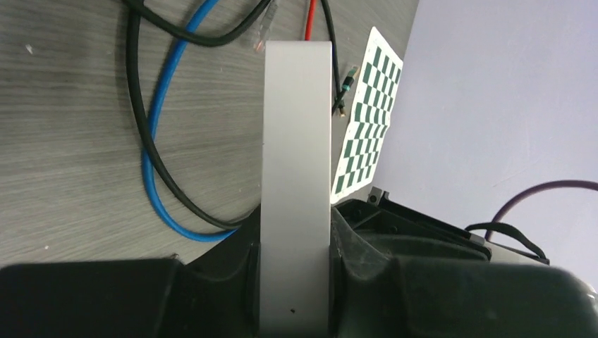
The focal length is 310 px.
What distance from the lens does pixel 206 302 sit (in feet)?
0.204

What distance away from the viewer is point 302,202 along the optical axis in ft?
0.308

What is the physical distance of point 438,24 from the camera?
78.3 centimetres

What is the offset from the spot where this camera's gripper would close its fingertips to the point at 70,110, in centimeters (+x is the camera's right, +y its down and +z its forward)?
(-12.1, -5.0, 1.5)

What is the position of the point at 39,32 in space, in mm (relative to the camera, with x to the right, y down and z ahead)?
(-123, -66, 144)

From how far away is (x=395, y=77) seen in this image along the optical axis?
77.6 centimetres

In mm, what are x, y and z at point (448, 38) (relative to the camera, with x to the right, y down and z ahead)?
(385, -338, 777)

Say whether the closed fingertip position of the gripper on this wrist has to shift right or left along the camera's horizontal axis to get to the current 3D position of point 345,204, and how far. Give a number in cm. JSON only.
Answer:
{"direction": "right", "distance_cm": 3.9}

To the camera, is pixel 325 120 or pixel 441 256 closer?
pixel 325 120

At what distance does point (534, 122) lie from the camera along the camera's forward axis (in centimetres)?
72.4

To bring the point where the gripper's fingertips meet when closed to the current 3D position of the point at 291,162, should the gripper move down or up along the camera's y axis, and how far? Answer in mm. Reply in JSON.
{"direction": "up", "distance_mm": 21}

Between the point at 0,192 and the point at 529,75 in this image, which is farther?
the point at 529,75

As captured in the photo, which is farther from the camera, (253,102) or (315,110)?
(253,102)

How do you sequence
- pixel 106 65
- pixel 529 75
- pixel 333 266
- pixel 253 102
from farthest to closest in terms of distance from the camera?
pixel 529 75 → pixel 253 102 → pixel 106 65 → pixel 333 266

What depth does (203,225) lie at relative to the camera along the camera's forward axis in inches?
11.47

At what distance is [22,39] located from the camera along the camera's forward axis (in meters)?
0.139

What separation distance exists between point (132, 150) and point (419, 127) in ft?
2.605

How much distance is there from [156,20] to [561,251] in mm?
963

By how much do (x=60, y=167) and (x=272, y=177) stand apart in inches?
5.70

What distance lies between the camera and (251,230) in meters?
0.106

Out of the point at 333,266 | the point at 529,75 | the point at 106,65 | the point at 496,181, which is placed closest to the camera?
the point at 333,266

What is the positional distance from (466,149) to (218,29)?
2.508 ft

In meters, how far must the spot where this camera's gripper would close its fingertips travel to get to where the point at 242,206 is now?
0.201

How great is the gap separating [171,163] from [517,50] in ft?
2.724

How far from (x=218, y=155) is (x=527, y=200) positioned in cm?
80.8

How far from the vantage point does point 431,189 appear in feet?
2.845

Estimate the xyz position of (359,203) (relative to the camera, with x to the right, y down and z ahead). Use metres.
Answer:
(0.048, 0.027, 0.238)
